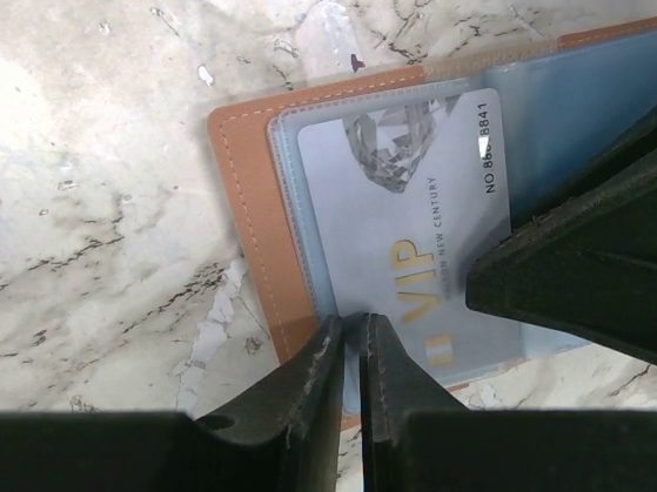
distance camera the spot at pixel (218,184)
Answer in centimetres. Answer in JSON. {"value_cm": 13.9}
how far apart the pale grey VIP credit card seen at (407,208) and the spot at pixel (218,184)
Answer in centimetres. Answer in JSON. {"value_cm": 5.1}
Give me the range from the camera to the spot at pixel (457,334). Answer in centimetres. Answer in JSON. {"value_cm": 15.5}
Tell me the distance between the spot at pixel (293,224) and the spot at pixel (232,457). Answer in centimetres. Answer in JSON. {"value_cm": 9.8}
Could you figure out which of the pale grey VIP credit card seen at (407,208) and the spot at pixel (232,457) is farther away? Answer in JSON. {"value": "pale grey VIP credit card seen at (407,208)"}
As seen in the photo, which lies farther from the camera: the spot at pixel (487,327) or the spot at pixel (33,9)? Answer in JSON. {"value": "spot at pixel (487,327)"}
